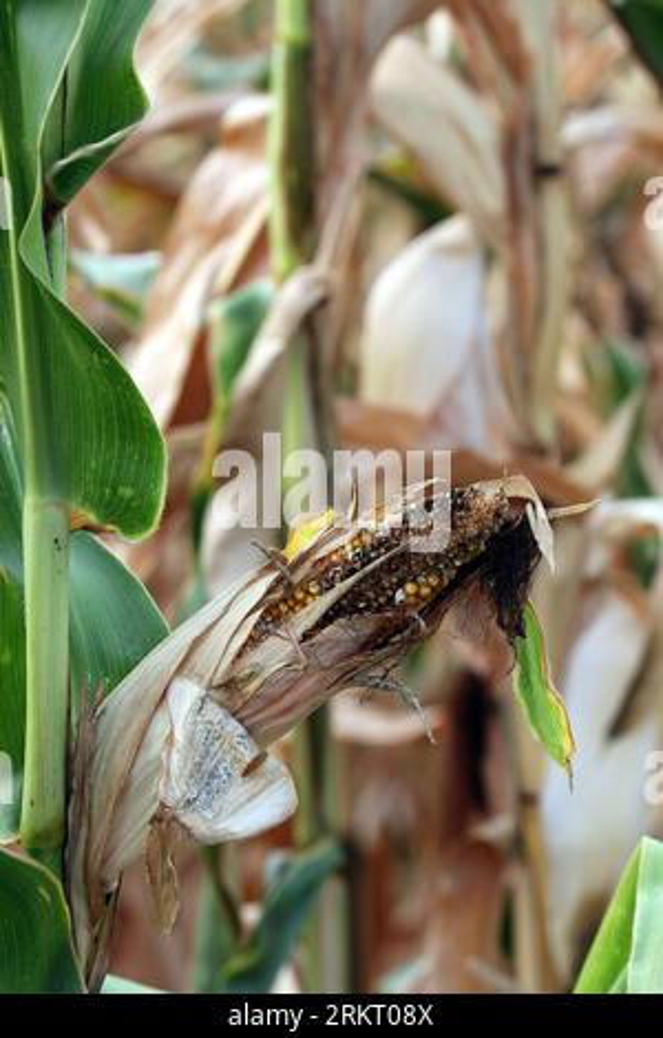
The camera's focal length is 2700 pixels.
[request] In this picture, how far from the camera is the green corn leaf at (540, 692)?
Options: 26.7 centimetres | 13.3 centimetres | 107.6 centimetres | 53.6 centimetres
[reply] 107.6 centimetres
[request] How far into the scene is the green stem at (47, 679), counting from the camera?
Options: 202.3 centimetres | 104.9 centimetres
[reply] 104.9 centimetres
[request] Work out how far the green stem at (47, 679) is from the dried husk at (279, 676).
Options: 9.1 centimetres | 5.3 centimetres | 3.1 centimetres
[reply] 9.1 centimetres
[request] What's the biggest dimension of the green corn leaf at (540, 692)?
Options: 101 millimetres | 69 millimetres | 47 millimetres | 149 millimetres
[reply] 69 millimetres
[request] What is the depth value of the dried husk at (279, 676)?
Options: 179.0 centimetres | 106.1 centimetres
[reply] 106.1 centimetres
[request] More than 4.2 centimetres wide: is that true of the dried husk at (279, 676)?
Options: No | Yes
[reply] Yes
